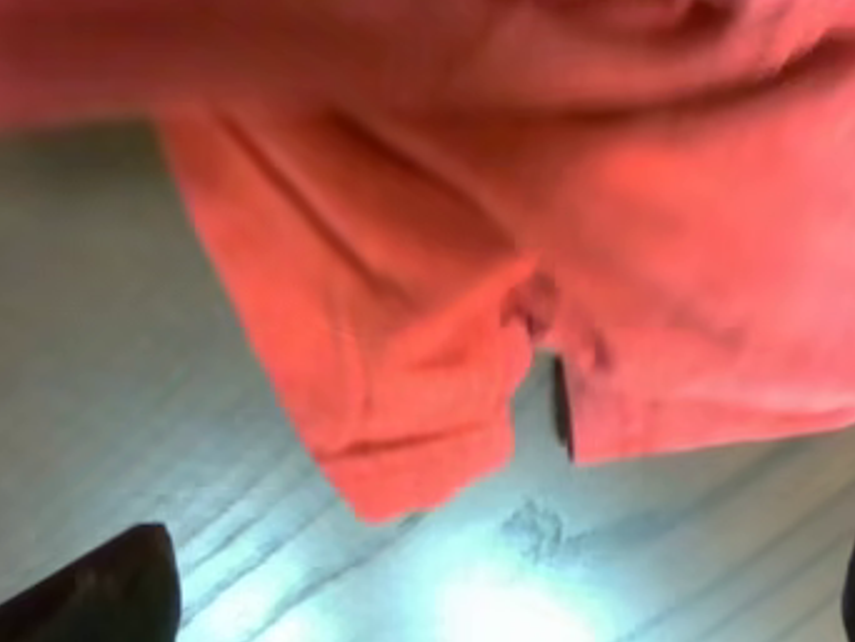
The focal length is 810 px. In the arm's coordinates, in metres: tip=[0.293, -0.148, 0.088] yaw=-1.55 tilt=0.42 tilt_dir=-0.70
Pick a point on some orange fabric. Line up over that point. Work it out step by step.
Orange fabric: at (561, 86)
Where the gripper would land: (391, 401)
Offset right in the image ≈ 0.038 m
Offset up in the image ≈ 0.071 m
Image right, in the arm's axes = (cos(yaw), sin(yaw)) = (cos(-1.55), sin(-1.55)) = (0.021, -1.000)
Image up, in the arm's axes = (-sin(yaw), cos(yaw)) = (1.000, 0.021)
Move = offset right * image right + offset up * image up = 0.038 * (0.021, -1.000) + 0.071 * (1.000, 0.021) = (0.072, -0.037) m
Goal = tip + move = (0.293, -0.148) + (0.072, -0.037) = (0.365, -0.185) m
Distance to move = sqrt(0.072^2 + (-0.037)^2) = 0.081 m
Already lined up (within 0.02 m)? 0.081 >= 0.02, so no
